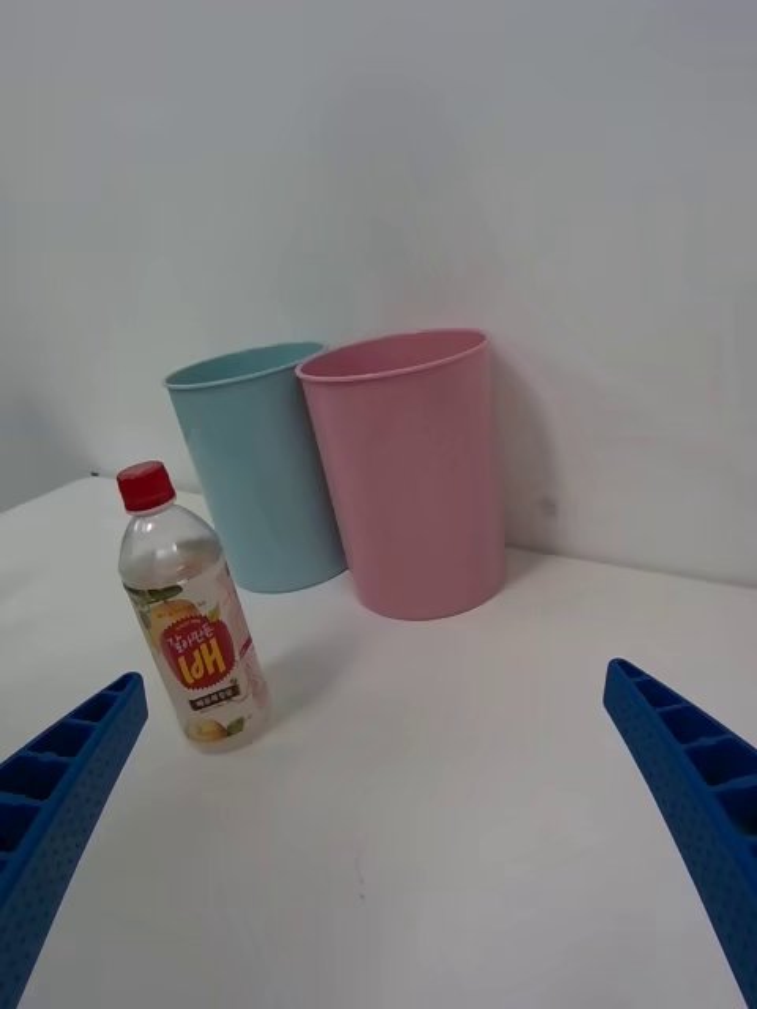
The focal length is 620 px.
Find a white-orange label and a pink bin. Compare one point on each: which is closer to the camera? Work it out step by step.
White-orange label: at (201, 642), depth ~ 40.8 cm
Pink bin: at (409, 457), depth ~ 47.6 cm
Compare the depths: 40.8 < 47.6
Answer: white-orange label
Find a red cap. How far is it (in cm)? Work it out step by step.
Position in the image: (142, 484)
Edge pixels: (122, 493), (169, 478)
Apparent size = sqrt((169 - 122)**2 + (493 - 478)**2) = 49 px
True size ~ 2.9 cm
Depth = focal length * true size / apparent size = 620 * 2.9 / 49 = 36.7 cm
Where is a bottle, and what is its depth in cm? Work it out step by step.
Position in the image: (180, 584)
Edge pixels: (140, 621), (236, 589)
Apparent size = sqrt((236 - 140)**2 + (621 - 589)**2) = 101 px
True size ~ 6.5 cm
Depth = focal length * true size / apparent size = 620 * 6.5 / 101 = 39.9 cm
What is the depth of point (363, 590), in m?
0.566
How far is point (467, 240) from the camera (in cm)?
52.5
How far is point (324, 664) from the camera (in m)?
0.511
